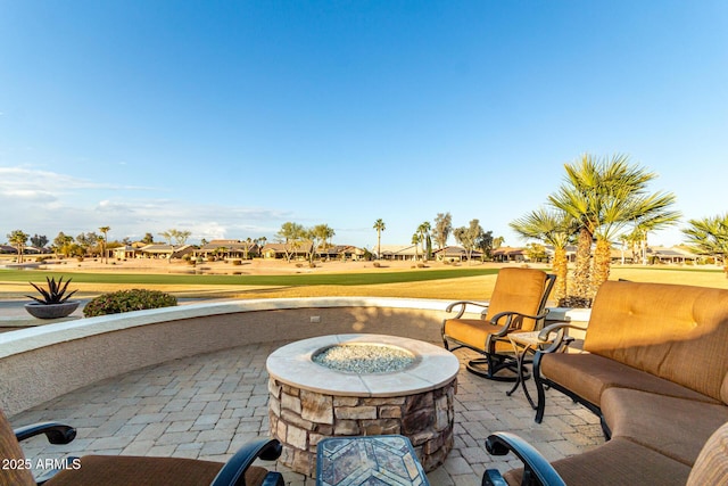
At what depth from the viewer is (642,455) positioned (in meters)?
1.43

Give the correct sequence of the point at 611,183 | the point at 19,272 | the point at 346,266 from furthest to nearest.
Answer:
the point at 346,266
the point at 19,272
the point at 611,183

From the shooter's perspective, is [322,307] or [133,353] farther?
[322,307]

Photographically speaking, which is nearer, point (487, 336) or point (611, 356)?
point (611, 356)

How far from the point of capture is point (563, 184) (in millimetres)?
7273

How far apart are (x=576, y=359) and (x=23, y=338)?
16.8 ft

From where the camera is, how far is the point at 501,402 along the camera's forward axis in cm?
325

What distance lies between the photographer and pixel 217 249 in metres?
67.5

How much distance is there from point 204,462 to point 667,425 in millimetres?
2423

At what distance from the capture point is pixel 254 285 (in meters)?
21.2

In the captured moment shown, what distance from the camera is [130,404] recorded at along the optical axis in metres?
3.10

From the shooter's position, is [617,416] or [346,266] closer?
[617,416]

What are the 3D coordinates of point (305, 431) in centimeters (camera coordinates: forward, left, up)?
(212, 40, -129)

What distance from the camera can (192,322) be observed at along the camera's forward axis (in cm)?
454

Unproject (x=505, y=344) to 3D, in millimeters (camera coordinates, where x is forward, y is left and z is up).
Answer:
(3709, -1699, -1215)

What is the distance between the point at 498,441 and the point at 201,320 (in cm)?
441

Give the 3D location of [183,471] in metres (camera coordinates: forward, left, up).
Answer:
(1.35, 0.79, -1.00)

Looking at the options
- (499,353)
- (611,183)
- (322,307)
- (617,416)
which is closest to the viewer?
(617,416)

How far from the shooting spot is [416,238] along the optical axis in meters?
64.2

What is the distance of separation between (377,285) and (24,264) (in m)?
51.6

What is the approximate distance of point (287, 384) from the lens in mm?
2197

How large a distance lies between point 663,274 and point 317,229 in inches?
1850

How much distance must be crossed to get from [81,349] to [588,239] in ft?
31.6
